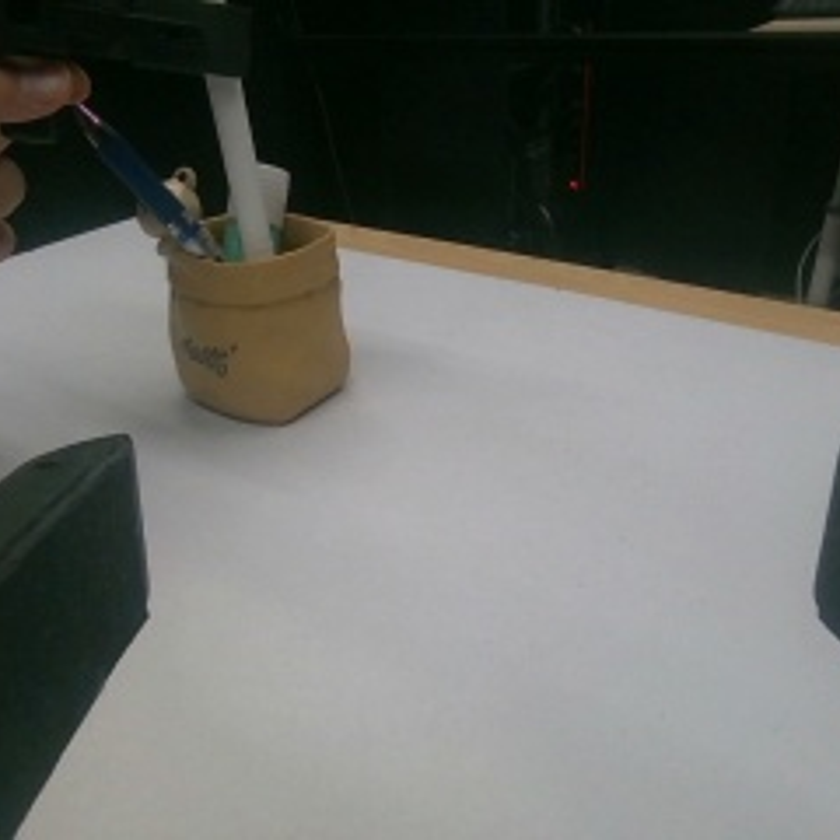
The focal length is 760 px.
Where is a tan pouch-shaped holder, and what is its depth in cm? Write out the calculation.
Pixel: (257, 337)
Edges: (169, 332), (340, 312)
Apparent size = sqrt((340 - 169)**2 + (332 - 312)**2) = 172 px
Real size ~ 7.9 cm
Distance from the camera = focal length * real size / apparent size = 760 * 7.9 / 172 = 34.9 cm
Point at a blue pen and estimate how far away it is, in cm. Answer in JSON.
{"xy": [131, 166], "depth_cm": 29.8}
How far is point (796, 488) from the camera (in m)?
0.285
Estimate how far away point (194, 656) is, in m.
0.229
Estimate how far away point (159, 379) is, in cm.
39.4
